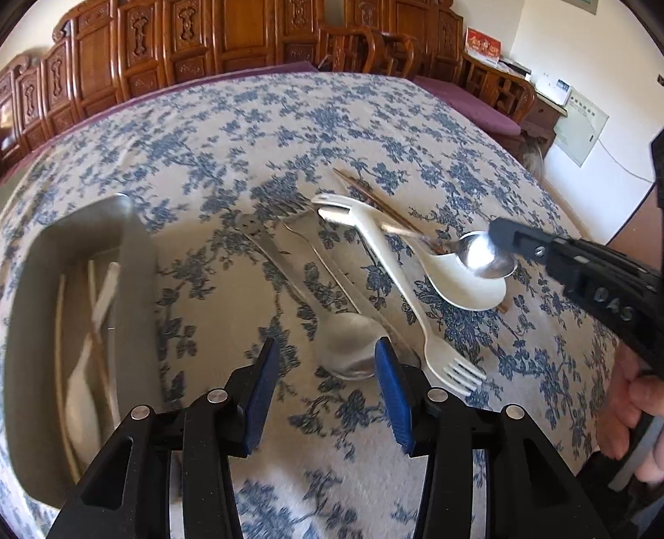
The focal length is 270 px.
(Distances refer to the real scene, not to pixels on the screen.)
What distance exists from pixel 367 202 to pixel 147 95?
1172mm

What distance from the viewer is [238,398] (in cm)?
7.4

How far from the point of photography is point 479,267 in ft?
0.513

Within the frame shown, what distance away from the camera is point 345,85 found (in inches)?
18.29

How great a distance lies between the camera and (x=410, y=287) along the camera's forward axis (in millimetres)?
191

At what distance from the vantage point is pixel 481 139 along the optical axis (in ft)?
1.296

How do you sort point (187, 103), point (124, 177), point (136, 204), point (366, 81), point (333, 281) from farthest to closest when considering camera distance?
point (366, 81) > point (187, 103) > point (124, 177) > point (136, 204) > point (333, 281)

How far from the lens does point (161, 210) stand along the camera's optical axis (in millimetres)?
214

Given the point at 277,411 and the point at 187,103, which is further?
the point at 187,103

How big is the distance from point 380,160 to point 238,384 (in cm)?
28.0

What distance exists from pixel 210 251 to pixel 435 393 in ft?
0.595

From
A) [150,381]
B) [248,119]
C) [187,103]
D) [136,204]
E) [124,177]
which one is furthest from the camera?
[187,103]

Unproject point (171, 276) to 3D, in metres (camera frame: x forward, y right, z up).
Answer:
(0.176, -0.120, -0.005)

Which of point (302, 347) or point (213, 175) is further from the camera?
point (213, 175)

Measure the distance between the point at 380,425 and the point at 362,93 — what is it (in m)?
0.528

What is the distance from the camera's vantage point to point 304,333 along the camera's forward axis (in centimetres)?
16.4

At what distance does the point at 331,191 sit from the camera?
245 millimetres

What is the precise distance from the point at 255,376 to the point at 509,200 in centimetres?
35.1

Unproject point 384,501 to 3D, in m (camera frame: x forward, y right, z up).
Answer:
(0.108, 0.031, -0.130)

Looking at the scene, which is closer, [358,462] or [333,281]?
[358,462]

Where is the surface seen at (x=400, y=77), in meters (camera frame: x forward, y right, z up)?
(0.663, 0.214, 0.601)

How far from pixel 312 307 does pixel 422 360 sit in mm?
80

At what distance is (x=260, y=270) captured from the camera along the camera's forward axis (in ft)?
0.616
